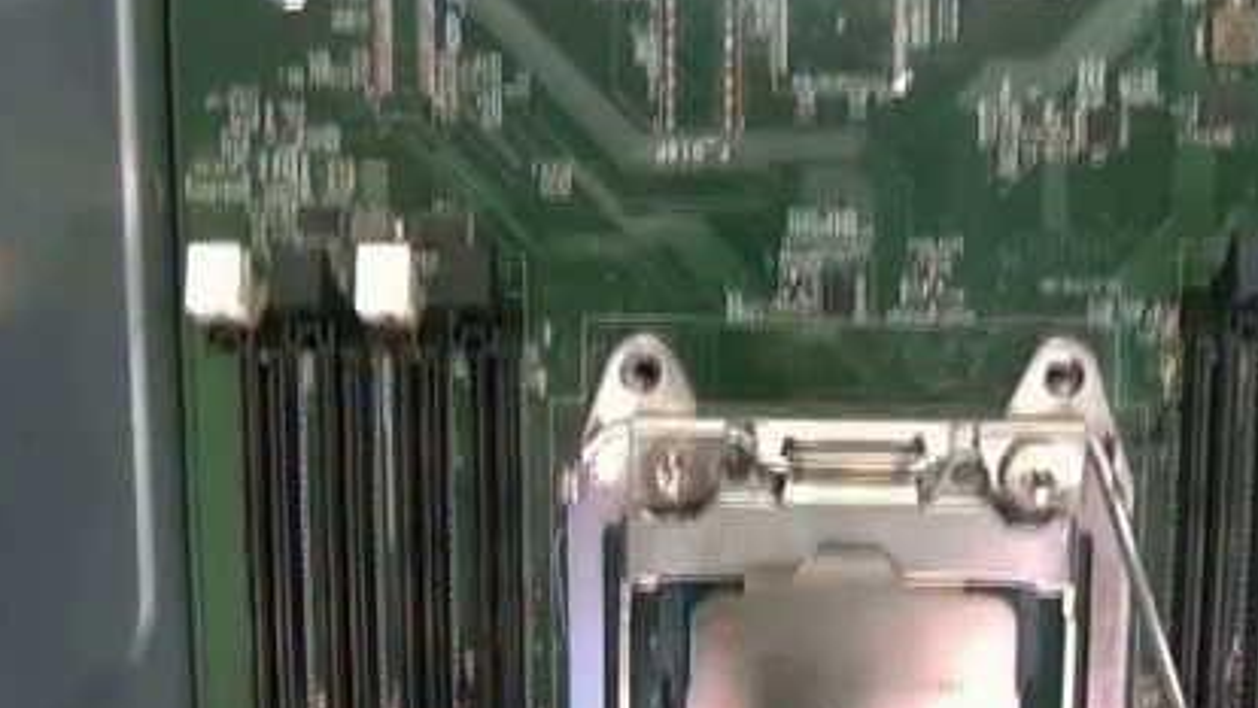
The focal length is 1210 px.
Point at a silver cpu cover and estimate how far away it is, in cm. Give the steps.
Pixel: (837, 600)
Edges: (569, 650), (1131, 650)
Span in the image = 1131 − 569 = 562 px
Physical span ≈ 7.6 cm
Depth = focal length × physical span ÷ span in the image = 1210 × 7.6 ÷ 562 = 16.4 cm
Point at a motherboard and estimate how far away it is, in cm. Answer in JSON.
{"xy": [1031, 41], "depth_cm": 15.7}
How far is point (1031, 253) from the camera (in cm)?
15.9
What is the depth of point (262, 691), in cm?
16.5
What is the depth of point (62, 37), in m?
0.139
